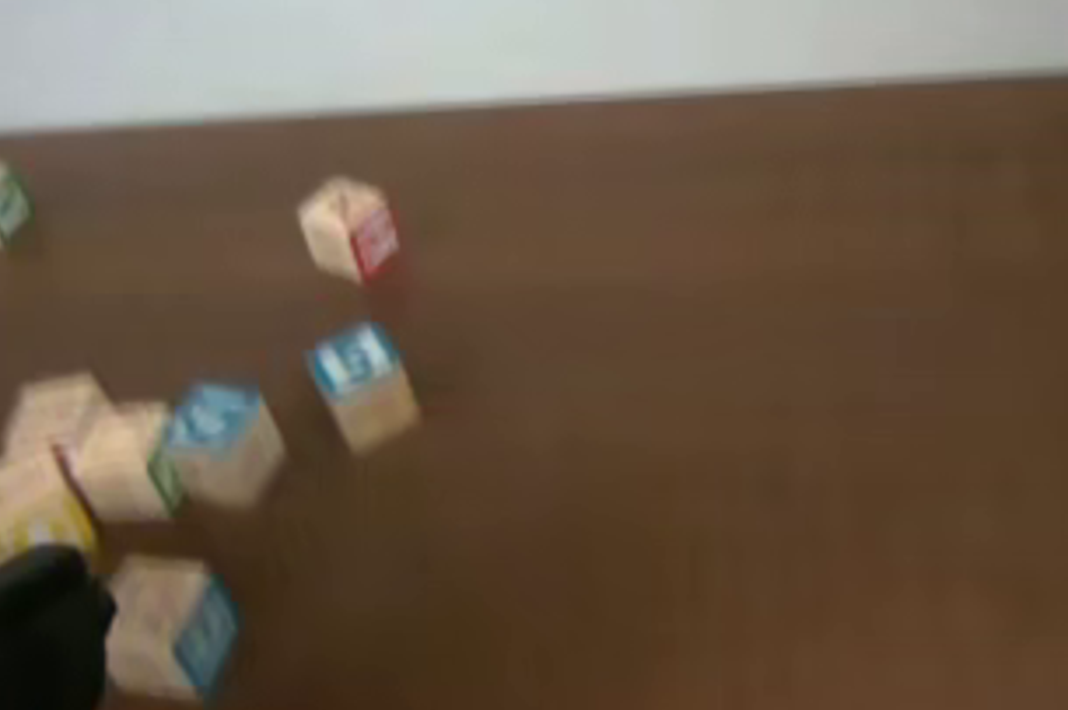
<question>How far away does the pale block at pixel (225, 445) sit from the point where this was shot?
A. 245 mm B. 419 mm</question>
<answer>B.</answer>
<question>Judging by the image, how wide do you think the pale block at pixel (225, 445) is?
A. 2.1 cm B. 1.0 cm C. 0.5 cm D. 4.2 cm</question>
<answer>D.</answer>
